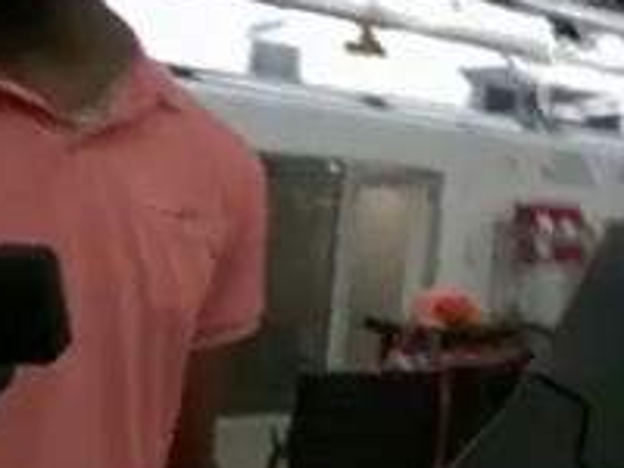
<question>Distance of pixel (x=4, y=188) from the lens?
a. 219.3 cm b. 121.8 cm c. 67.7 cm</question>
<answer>c. 67.7 cm</answer>
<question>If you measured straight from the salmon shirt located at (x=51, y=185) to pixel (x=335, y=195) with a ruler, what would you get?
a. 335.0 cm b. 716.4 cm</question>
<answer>a. 335.0 cm</answer>
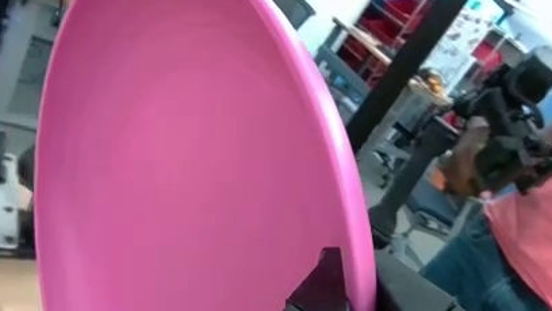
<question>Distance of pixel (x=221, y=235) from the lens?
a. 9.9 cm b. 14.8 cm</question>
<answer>b. 14.8 cm</answer>
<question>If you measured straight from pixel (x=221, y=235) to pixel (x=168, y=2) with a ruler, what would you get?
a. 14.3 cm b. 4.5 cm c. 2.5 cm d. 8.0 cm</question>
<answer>d. 8.0 cm</answer>
